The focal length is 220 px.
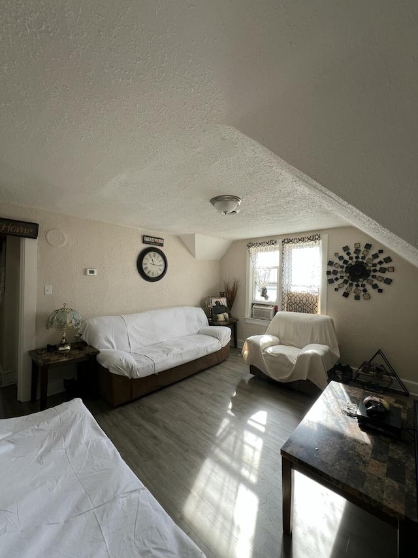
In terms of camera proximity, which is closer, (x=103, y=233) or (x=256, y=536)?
(x=256, y=536)

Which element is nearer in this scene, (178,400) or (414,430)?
(414,430)

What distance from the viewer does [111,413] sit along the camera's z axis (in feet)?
7.79

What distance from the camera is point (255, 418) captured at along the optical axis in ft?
7.59

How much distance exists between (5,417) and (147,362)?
144 centimetres

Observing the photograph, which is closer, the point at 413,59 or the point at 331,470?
the point at 413,59

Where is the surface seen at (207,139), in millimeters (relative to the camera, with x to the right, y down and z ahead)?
(-9, -807, 1300)

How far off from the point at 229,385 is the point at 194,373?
579 mm

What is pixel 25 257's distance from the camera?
2.52 meters

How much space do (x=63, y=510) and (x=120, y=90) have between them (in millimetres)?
1690

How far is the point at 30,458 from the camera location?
1.07m

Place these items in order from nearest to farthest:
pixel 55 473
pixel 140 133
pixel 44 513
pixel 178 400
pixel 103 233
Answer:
pixel 44 513
pixel 55 473
pixel 140 133
pixel 178 400
pixel 103 233

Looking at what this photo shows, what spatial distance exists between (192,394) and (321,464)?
1847 millimetres

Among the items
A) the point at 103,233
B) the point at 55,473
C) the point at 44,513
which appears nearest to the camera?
the point at 44,513

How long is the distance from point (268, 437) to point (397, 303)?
2.44 meters

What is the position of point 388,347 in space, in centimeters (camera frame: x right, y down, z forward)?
(242, 92, 302)

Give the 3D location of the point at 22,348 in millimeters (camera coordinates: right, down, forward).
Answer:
(-2103, 788, 2527)

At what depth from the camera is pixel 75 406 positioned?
4.84ft

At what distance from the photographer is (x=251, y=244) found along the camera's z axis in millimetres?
4445

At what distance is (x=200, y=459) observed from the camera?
178 cm

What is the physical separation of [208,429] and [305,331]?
196 cm

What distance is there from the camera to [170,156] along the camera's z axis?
4.88 feet

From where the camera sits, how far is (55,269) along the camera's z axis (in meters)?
2.77
